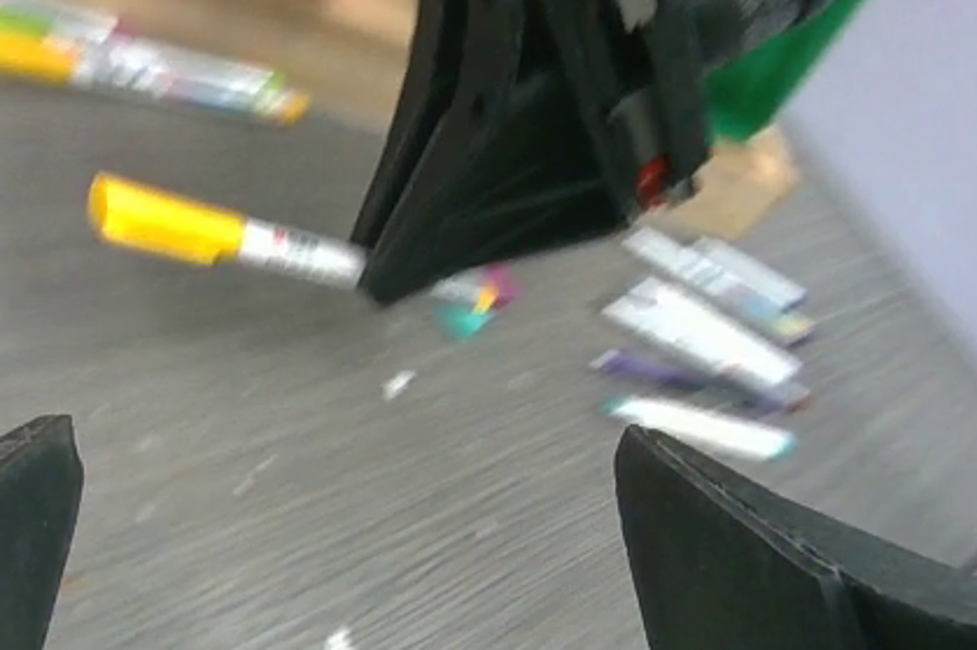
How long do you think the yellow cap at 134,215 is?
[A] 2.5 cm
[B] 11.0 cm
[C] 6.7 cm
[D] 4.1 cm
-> [D]
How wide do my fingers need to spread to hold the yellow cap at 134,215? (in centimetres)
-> 1.6 cm
